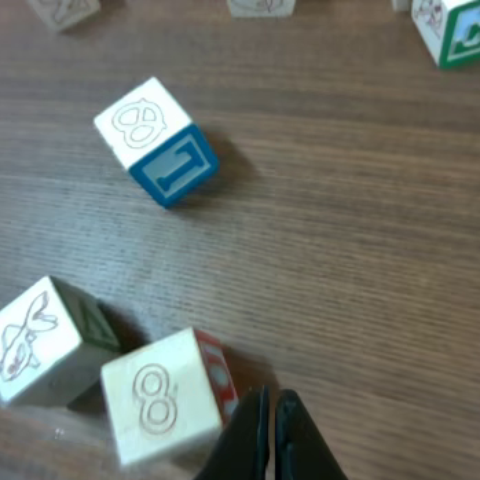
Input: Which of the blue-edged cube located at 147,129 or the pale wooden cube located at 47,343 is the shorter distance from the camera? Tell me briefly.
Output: The pale wooden cube is nearer.
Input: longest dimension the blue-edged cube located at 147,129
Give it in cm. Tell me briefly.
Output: Best guess, 4.2 cm.
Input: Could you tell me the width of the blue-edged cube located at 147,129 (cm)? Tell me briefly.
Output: Probably around 2.8 cm.
